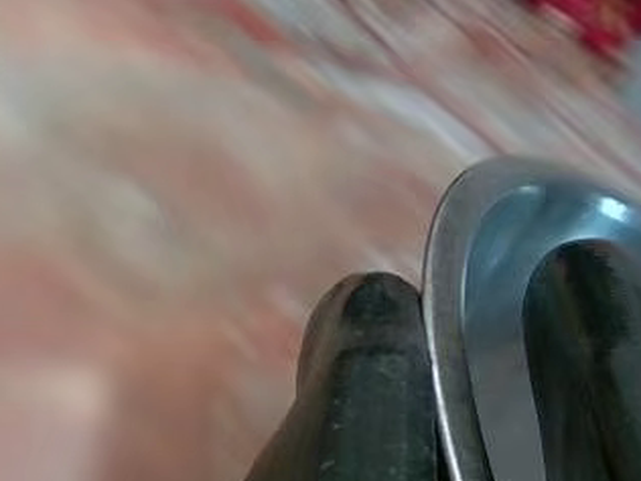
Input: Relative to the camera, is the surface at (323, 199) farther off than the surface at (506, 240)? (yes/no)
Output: yes
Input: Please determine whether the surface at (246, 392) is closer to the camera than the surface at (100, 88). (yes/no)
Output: yes
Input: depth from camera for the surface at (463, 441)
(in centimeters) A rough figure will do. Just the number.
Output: 8
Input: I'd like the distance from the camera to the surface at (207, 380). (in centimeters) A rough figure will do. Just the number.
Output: 23
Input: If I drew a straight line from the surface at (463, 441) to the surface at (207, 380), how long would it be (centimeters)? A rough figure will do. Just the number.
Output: 16
